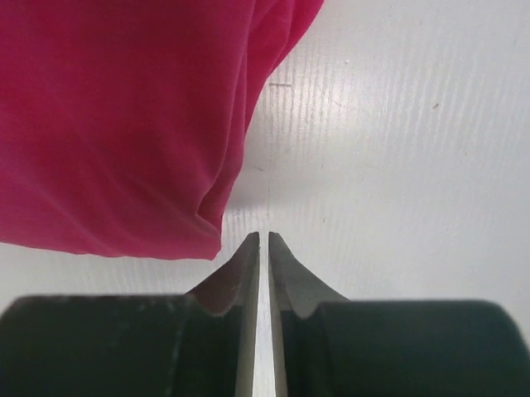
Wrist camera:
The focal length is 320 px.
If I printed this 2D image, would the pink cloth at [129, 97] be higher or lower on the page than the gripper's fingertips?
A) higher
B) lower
A
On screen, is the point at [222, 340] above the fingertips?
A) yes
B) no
B
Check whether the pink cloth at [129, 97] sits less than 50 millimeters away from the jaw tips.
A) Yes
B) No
B
